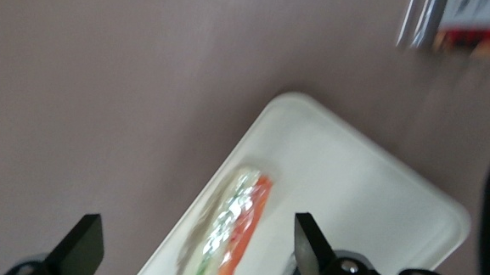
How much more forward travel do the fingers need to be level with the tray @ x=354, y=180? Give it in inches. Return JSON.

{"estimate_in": 7.9}

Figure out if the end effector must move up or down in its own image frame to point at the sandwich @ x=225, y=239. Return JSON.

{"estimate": "down"}

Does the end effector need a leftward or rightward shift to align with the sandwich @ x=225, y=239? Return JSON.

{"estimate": "right"}

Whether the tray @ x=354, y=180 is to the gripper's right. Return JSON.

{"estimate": true}

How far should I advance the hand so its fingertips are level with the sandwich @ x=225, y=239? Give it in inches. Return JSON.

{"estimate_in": 6.8}

